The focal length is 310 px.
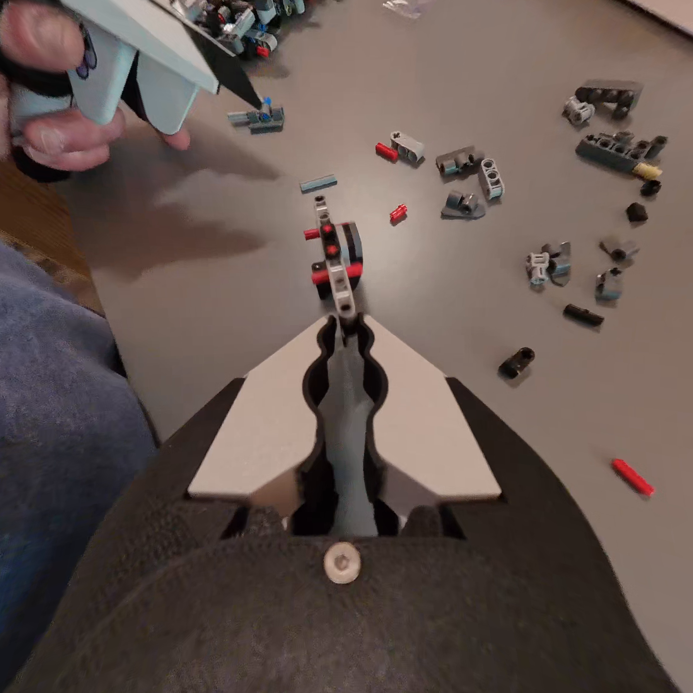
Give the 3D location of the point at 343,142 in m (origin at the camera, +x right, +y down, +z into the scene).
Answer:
(-0.001, -0.135, 0.205)

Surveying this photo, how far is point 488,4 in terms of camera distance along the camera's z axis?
223 mm

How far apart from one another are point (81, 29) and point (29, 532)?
0.21m

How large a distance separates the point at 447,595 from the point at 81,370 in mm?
173

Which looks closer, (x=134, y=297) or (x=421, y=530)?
(x=421, y=530)

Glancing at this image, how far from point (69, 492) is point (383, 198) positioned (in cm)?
20.4

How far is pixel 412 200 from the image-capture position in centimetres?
18.6

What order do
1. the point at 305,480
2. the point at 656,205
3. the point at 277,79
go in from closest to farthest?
the point at 305,480, the point at 656,205, the point at 277,79

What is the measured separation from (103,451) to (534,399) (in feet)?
0.63

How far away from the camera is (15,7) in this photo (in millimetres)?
130

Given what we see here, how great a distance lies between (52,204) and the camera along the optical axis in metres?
0.57

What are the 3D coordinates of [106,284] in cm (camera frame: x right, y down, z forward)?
(-15.1, -4.0, 19.9)

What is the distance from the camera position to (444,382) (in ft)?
0.30

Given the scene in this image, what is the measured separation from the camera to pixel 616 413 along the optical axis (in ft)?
0.45

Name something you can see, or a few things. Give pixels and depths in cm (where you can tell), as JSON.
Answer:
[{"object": "blue pin", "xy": [267, 101]}, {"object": "partly built model", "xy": [248, 12], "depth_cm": 22.4}, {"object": "grey table", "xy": [417, 56], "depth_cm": 21.8}, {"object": "grey beam assembly", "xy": [335, 257], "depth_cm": 13.4}, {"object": "short grey bar", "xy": [318, 183], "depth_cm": 19.4}]

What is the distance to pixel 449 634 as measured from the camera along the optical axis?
4.2 cm

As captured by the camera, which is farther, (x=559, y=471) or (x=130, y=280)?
(x=130, y=280)

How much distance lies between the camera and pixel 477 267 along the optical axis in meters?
0.17
